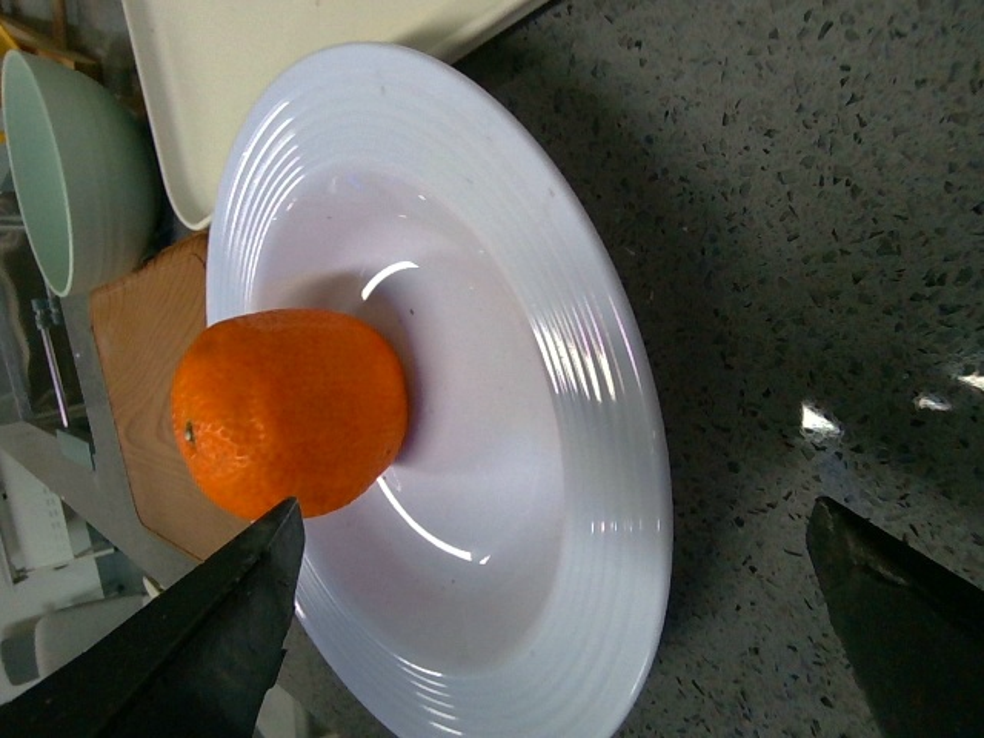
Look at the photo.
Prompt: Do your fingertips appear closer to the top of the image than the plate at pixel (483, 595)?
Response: yes

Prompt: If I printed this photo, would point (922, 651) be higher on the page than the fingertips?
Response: no

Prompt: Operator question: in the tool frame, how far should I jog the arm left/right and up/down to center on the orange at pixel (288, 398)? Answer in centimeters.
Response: left 6.5 cm, down 2.2 cm

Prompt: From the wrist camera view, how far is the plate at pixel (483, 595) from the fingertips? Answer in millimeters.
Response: about 102 mm

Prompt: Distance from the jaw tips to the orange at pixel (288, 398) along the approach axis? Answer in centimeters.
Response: about 6.9 cm

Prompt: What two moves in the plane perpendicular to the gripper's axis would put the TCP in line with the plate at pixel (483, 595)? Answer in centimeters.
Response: left 1.1 cm, down 8.5 cm

